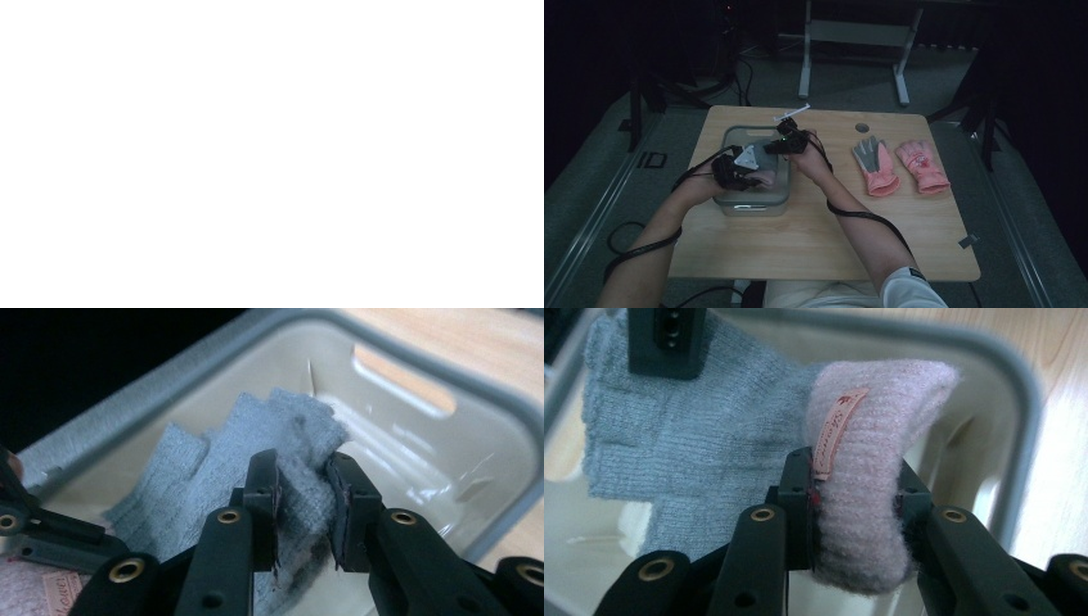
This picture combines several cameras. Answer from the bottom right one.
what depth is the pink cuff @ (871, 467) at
Approx. 81 millimeters

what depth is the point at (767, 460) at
Approx. 111 millimeters

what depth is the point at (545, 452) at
Approx. 179 millimeters

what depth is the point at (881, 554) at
Approx. 75 millimeters

